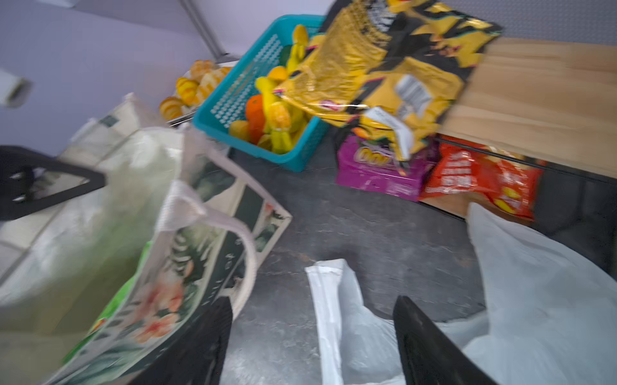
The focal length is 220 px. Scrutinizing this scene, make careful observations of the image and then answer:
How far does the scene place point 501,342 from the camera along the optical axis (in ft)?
0.755

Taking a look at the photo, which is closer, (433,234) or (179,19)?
(433,234)

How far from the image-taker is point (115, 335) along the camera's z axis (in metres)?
0.161

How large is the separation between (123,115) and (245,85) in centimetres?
31.3

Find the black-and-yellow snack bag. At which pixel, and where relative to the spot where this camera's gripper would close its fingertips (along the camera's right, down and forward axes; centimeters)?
(383, 66), offset (7.5, -16.5, 12.7)

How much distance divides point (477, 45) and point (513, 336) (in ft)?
1.005

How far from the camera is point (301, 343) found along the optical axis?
0.318 m

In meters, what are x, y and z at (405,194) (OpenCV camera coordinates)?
(0.136, 0.013, 0.313)

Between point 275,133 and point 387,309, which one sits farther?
point 275,133

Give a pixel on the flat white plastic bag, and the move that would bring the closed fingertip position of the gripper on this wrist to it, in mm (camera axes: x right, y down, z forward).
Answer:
[551, 283], offset (275, 55, 153)

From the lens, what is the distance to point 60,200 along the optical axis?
9.30 inches

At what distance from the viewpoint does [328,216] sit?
0.394 metres

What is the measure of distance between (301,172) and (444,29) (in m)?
0.303

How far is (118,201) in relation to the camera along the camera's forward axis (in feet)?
0.926

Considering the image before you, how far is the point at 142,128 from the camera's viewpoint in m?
0.249

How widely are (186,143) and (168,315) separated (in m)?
0.149

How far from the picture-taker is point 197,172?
0.207m

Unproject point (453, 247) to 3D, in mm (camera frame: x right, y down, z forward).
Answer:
(215, 88, 328)

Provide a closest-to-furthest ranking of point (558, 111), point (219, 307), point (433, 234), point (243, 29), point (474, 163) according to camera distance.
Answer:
1. point (219, 307)
2. point (558, 111)
3. point (474, 163)
4. point (433, 234)
5. point (243, 29)
